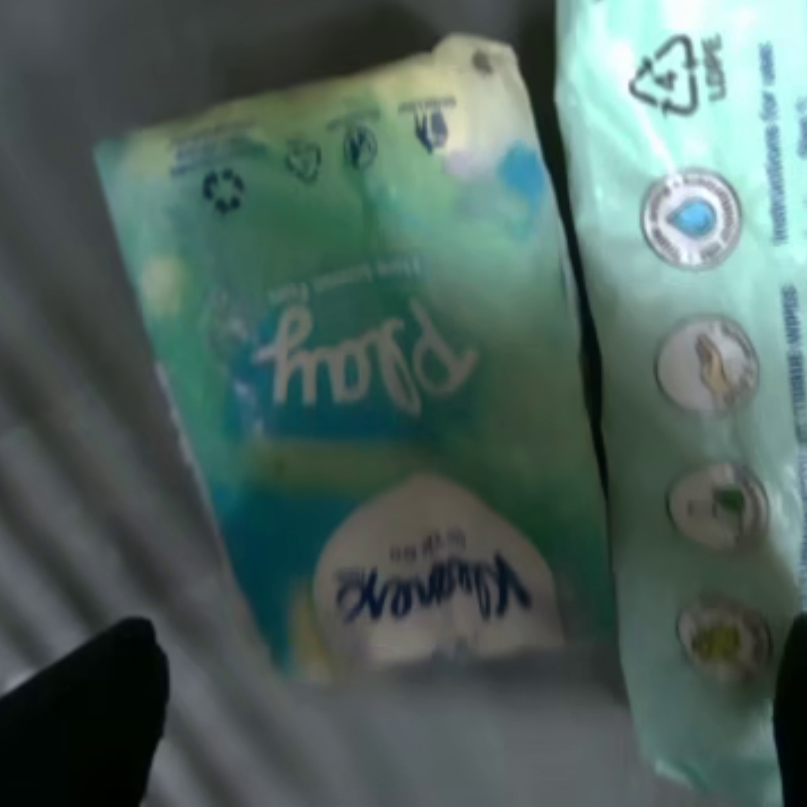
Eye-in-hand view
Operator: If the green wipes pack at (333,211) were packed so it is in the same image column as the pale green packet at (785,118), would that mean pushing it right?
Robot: Yes
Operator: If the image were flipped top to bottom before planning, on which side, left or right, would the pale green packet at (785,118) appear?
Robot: Right
